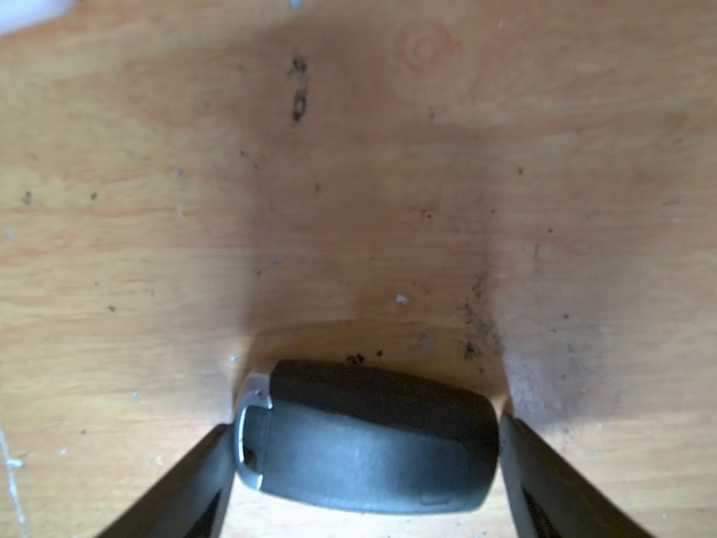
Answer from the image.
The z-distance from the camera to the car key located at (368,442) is 7.9 centimetres.
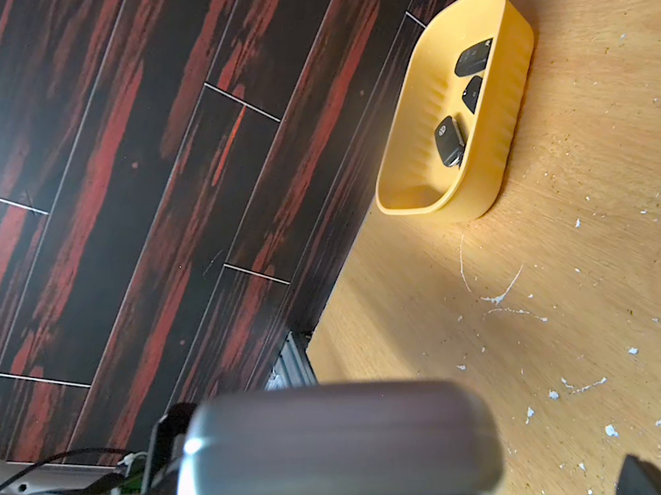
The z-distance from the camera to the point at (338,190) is 74.2 centimetres.
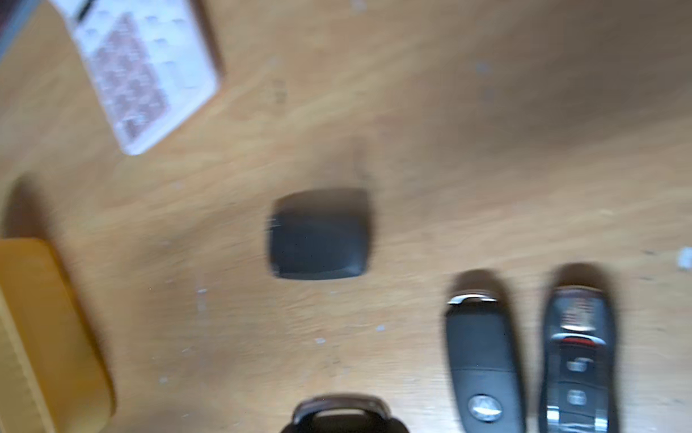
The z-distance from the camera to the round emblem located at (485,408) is 17.4 centimetres.
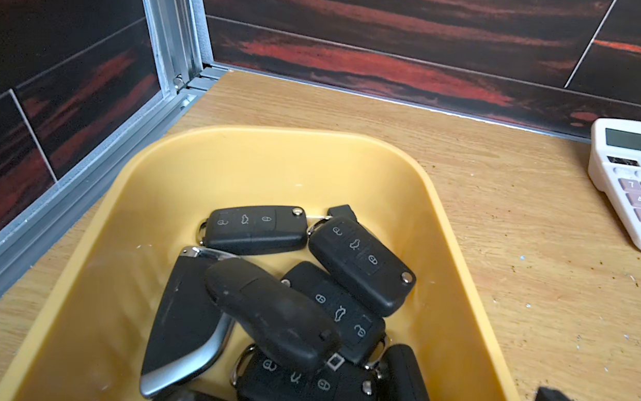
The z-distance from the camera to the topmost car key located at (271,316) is 16.4 centimetres.
